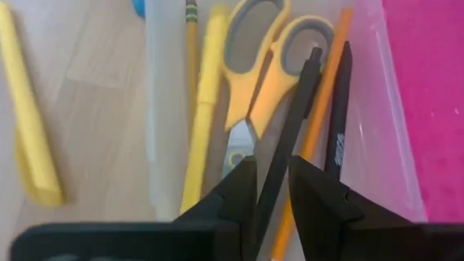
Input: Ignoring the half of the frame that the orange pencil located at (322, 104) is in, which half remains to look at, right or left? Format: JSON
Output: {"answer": "left"}
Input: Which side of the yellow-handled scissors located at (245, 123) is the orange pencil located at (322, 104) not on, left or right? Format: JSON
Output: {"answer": "left"}
